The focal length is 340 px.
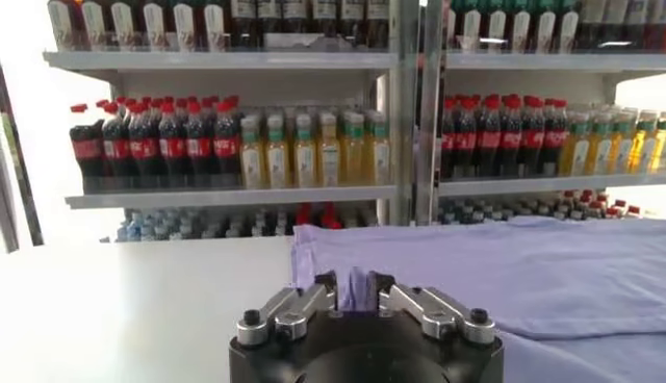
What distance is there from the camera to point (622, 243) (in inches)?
16.49

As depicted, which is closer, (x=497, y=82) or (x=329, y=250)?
(x=329, y=250)

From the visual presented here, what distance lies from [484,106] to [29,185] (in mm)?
1214

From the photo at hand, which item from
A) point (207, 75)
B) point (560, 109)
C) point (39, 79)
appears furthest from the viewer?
point (39, 79)

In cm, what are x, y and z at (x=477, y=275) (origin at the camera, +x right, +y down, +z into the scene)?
(14.6, 7.9, 34.7)

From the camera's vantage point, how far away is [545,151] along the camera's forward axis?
1.040 metres

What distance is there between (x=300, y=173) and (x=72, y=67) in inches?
24.85

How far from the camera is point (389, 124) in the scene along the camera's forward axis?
97.4 cm

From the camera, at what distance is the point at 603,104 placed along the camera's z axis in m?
1.275

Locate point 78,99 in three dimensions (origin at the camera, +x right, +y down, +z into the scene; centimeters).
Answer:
(-104.1, -39.8, 139.1)

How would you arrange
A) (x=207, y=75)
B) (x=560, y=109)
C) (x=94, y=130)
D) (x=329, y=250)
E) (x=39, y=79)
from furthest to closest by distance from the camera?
1. (x=39, y=79)
2. (x=207, y=75)
3. (x=560, y=109)
4. (x=94, y=130)
5. (x=329, y=250)

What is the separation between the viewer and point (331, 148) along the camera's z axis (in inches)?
37.60

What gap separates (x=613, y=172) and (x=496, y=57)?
54.5 centimetres

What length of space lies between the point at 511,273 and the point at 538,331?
0.314 feet

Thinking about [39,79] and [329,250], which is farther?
[39,79]

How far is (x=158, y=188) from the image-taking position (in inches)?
36.75

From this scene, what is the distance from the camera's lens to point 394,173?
3.203 feet

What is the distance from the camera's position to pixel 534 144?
102.0 centimetres

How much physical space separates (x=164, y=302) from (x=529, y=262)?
0.368 metres

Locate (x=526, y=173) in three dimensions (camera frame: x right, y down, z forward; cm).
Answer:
(59.2, -7.2, 104.7)

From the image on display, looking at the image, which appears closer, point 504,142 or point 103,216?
point 504,142

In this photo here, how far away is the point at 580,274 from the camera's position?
345 millimetres

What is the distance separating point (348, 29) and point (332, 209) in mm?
540
